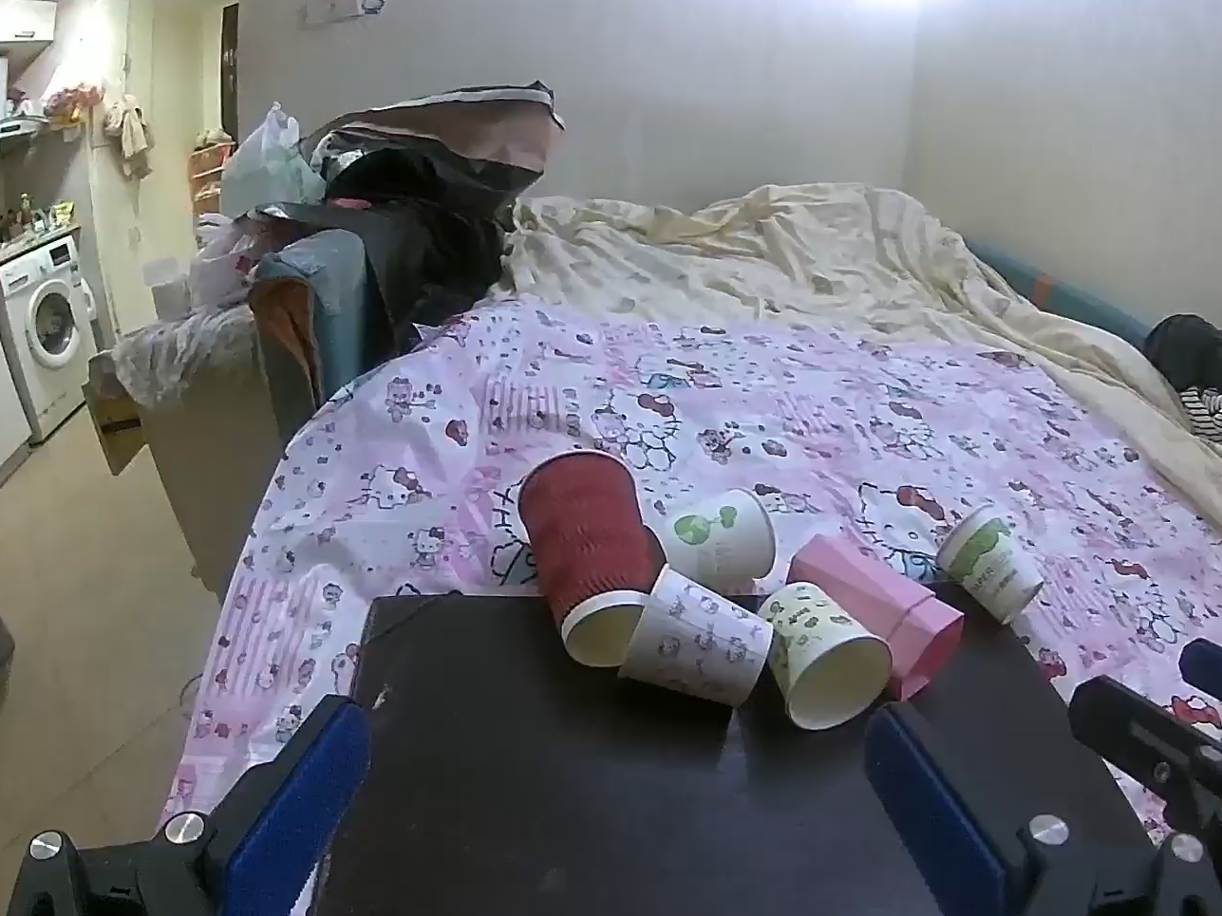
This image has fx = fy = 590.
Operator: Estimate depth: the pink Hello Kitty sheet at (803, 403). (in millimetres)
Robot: The depth is 670 mm.
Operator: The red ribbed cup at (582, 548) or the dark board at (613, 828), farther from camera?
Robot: The farther one is the red ribbed cup.
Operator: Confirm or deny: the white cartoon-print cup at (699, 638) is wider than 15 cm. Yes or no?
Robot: No.
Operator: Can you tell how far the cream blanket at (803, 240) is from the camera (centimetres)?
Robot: About 131.9 cm from the camera.
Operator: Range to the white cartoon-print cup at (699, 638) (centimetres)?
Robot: Its depth is about 30.6 cm.
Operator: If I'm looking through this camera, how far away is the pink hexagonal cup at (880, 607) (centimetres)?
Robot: Estimated at 33.9 cm.
